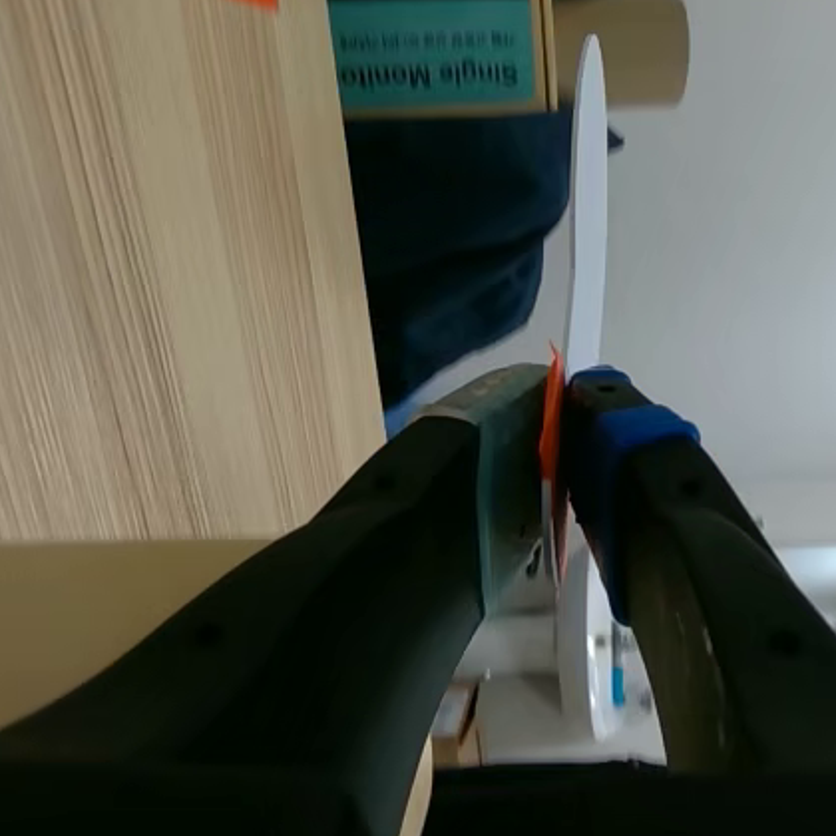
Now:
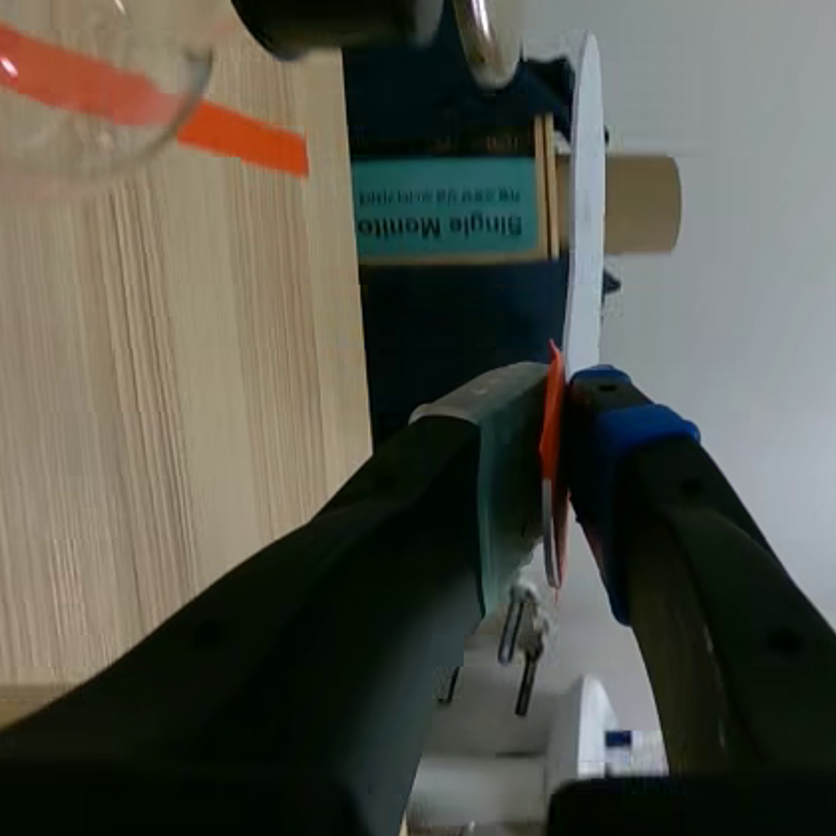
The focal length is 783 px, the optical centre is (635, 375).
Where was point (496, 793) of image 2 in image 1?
[509, 646]
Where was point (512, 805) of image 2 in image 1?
[524, 656]
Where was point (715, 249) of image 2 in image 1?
[723, 109]
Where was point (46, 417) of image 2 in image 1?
[0, 264]
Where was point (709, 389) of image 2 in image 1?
[715, 258]
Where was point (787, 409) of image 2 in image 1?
[794, 278]
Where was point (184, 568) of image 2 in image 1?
[174, 430]
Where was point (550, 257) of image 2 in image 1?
[549, 108]
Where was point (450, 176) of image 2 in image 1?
[438, 16]
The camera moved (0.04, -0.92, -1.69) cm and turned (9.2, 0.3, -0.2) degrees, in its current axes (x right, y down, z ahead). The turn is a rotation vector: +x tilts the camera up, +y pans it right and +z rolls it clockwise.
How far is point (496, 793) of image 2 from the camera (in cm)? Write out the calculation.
Match in image 1: (509, 646)
Lens distortion: small
Corrected for the turn = (509, 646) rotated by (-9.2, -0.3, 0.2) degrees = (494, 796)
Shift in y = 796 − 793 = 3 px, too small to triangulate
Depth by eye ≈ 216.4 cm
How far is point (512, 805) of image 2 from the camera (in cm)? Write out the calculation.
Match in image 1: (524, 656)
Lens distortion: small
Corrected for the turn = (524, 656) rotated by (-9.2, -0.3, 0.2) degrees = (510, 808)
Shift in y = 808 − 805 = 3 px, too small to triangulate
Depth by eye ≈ 215.3 cm
